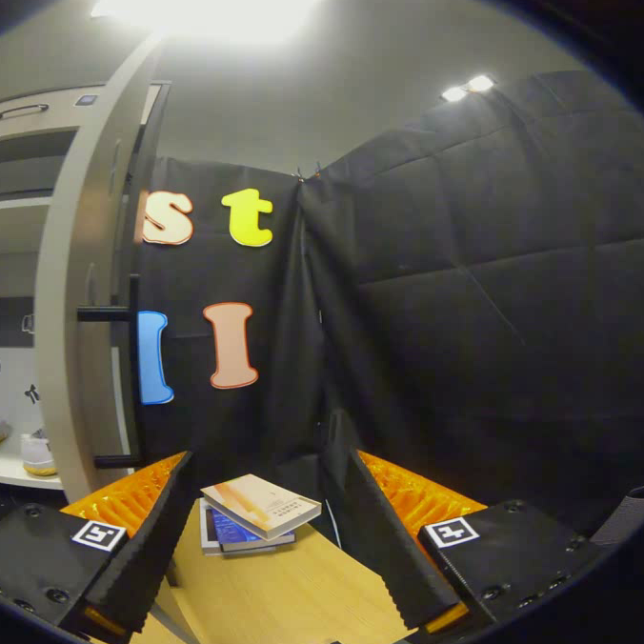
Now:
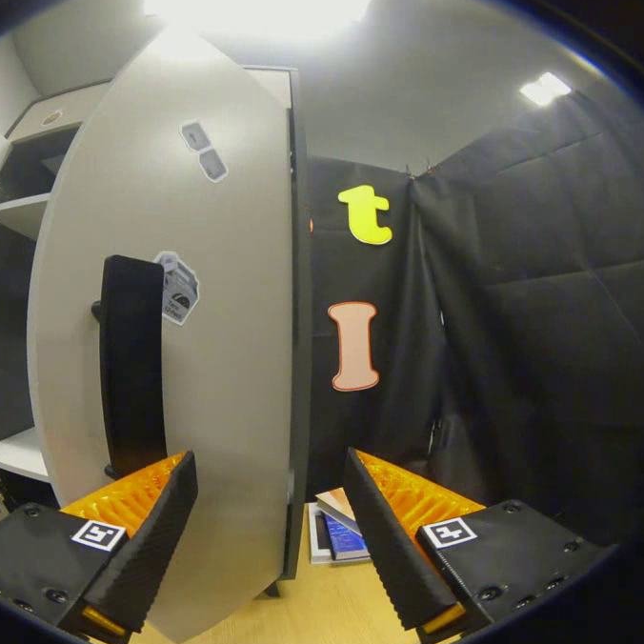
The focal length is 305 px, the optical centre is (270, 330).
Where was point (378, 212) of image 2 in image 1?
[261, 215]
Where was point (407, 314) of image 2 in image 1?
[287, 314]
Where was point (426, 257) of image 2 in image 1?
[306, 258]
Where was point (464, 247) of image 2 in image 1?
[342, 247]
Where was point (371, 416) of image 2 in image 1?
[255, 412]
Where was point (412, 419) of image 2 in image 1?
[296, 415]
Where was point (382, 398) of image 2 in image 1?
[265, 395]
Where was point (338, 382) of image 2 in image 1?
[216, 380]
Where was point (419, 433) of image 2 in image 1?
[305, 428]
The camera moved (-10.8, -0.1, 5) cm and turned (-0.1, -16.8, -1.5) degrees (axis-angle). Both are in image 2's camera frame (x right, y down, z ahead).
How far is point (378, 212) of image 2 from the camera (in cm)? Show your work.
In image 1: (261, 215)
Lens distortion: too large to triangulate
Depth by eye: about 100.8 cm
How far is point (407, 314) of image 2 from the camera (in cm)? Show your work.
In image 1: (287, 314)
Lens distortion: too large to triangulate
Depth by eye: about 98.0 cm
